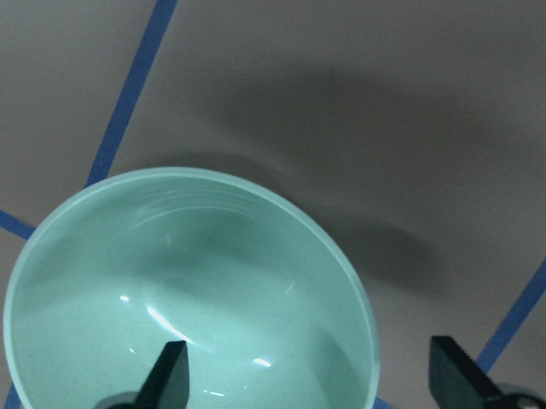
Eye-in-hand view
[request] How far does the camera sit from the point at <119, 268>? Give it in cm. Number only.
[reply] 19.4
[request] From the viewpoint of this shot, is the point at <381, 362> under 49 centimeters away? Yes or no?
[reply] Yes
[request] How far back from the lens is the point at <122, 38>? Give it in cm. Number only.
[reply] 19.7
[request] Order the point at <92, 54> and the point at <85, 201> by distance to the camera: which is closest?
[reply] point at <85, 201>
